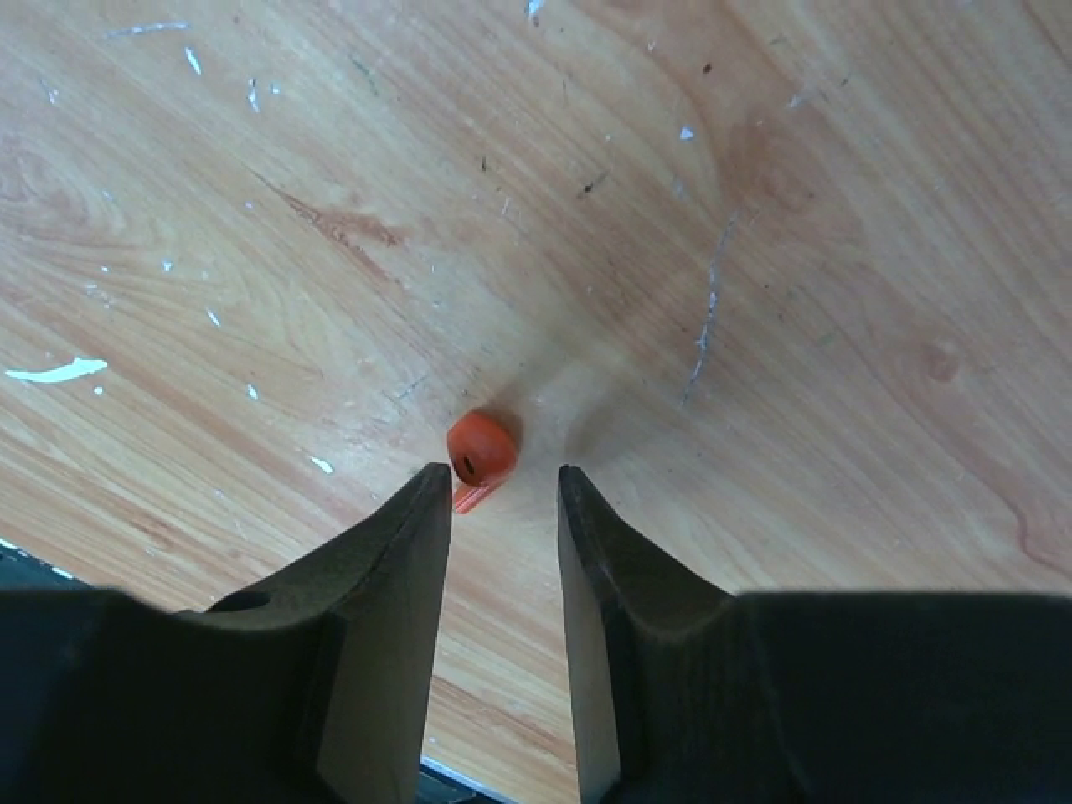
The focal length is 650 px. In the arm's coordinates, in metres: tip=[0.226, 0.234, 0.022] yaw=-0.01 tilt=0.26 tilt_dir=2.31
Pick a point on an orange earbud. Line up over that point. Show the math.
Orange earbud: pixel (481, 448)
Spot straight below the gripper: (504, 476)
Offset right in the picture ≈ -0.005 m
Offset up in the picture ≈ 0.008 m
Picture right, in the arm's axes = (cos(yaw), sin(yaw)) = (cos(-0.01), sin(-0.01)) = (1.000, -0.010)
Picture up, in the arm's axes = (-sin(yaw), cos(yaw)) = (0.010, 1.000)
Move = offset right × picture right + offset up × picture up = -0.005 × (1.000, -0.010) + 0.008 × (0.010, 1.000) = (-0.005, 0.008) m
Goal = tip + move = (0.226, 0.234) + (-0.005, 0.008) = (0.221, 0.242) m
Distance to move = √((-0.005)² + 0.008²) = 0.009 m
Lined up to begin with (within 0.02 m)? 0.009 < 0.02, so yes
